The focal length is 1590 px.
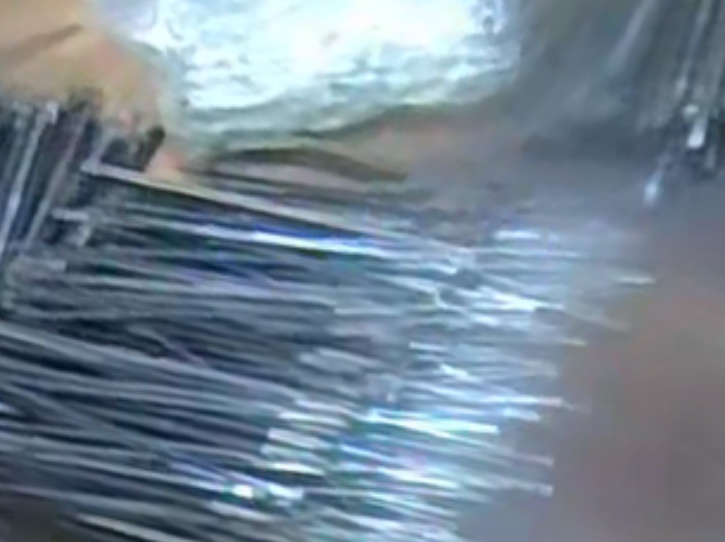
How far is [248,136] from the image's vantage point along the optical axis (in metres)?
0.817

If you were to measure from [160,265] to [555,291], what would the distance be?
17.6 centimetres

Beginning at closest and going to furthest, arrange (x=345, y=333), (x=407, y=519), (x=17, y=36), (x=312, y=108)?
(x=407, y=519)
(x=345, y=333)
(x=312, y=108)
(x=17, y=36)

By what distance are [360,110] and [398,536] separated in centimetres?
29.9

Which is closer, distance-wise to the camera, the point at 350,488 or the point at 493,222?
the point at 350,488

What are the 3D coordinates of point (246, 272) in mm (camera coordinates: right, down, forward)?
(-51, 1, 697)

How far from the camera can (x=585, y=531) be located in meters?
0.589

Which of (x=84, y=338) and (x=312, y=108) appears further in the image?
(x=312, y=108)

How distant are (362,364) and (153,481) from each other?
0.101 metres

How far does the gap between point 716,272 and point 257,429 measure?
0.225m

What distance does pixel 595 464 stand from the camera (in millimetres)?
614

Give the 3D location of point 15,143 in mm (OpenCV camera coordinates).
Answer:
(-177, -65, 813)

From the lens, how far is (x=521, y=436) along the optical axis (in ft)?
2.044

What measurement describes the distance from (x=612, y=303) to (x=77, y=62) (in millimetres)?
421

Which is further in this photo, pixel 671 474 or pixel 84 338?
pixel 84 338

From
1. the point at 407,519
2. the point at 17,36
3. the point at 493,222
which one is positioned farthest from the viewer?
the point at 17,36

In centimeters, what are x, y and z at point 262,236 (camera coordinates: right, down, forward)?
(-4.5, -1.5, 71.5)

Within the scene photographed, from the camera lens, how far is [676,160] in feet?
2.465

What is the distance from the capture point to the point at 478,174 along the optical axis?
0.788 metres

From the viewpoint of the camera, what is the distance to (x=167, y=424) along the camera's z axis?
616mm

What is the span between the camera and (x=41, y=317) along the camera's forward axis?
69.3 cm

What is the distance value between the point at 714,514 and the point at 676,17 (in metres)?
0.298

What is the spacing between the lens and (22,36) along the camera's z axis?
97.0 centimetres
